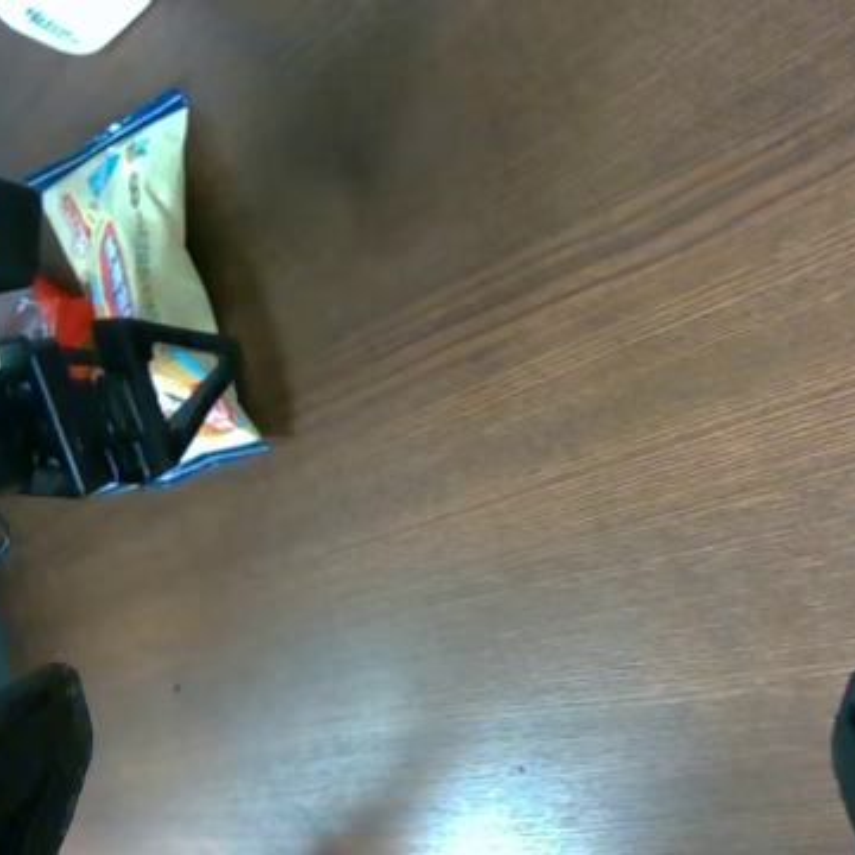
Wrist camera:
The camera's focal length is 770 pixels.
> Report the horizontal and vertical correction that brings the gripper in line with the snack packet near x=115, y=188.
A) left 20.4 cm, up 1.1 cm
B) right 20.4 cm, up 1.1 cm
A
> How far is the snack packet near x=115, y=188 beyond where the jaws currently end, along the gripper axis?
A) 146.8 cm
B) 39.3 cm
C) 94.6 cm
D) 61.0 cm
B
